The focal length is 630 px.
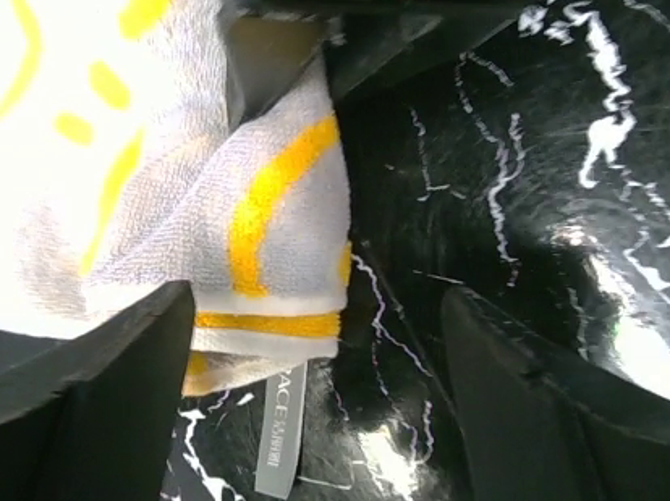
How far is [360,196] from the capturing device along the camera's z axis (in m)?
0.197

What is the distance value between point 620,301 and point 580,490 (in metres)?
0.109

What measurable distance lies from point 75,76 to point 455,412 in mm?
172

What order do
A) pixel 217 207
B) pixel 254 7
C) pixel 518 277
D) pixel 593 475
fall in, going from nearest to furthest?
pixel 593 475, pixel 254 7, pixel 217 207, pixel 518 277

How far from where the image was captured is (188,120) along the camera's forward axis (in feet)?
0.597

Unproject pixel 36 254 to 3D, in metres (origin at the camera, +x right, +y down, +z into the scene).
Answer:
(-0.106, 0.001, 0.221)

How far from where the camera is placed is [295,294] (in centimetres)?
16.3

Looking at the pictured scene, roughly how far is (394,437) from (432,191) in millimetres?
74

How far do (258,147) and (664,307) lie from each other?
0.116m

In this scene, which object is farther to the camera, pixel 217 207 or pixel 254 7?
pixel 217 207

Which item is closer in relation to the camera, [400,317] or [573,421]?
[573,421]

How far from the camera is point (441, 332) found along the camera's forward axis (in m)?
0.188

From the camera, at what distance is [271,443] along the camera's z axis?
20.2 centimetres

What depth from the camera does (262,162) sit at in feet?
0.510

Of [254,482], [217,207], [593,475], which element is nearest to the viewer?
[593,475]

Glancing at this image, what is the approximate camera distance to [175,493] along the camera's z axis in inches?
8.32

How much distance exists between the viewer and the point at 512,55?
18.5 cm

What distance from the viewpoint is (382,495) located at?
191mm

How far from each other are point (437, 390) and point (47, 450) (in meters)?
0.131

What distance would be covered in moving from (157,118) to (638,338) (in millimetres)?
154

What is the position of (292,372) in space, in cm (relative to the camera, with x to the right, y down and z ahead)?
(-1.4, 3.9, 20.1)

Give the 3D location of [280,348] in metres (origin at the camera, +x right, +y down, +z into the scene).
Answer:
(-0.015, 0.027, 0.173)

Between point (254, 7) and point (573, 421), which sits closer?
point (573, 421)
